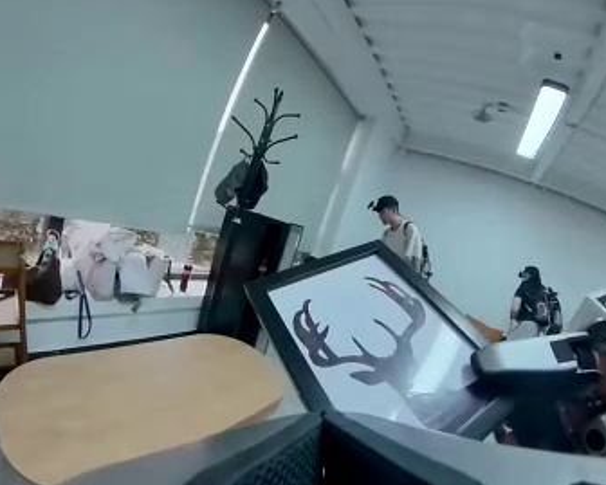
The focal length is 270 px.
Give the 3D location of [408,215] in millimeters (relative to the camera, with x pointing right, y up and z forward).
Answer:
(1487, 403, 3703)

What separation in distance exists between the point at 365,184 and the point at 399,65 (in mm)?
1451

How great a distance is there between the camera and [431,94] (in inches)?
105.39

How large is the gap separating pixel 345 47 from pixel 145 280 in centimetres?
239.2

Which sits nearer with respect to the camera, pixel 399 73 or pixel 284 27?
pixel 284 27

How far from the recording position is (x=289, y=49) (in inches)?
78.89

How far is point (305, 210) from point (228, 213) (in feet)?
4.22

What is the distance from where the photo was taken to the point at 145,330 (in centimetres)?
150.6

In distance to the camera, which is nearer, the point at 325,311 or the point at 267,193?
the point at 325,311

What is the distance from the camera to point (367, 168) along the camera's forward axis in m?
3.32

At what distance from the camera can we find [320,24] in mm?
1913

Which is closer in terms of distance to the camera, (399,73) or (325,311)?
(325,311)

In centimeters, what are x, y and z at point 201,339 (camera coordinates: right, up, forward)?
(-45.5, -42.3, 111.8)

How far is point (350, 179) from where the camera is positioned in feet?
10.48

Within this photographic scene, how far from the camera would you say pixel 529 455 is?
0.05m

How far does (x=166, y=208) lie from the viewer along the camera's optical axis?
1659mm

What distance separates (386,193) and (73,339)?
3871 millimetres

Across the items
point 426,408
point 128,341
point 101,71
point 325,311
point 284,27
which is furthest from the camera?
point 284,27

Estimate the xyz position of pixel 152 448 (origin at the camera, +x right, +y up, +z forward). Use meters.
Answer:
(-0.385, -0.498, 0.518)

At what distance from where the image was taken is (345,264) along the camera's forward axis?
0.25 meters

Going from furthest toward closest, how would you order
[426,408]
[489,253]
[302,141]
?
1. [489,253]
2. [302,141]
3. [426,408]

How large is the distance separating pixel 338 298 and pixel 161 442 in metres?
0.69

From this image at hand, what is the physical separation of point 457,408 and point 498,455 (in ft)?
0.35
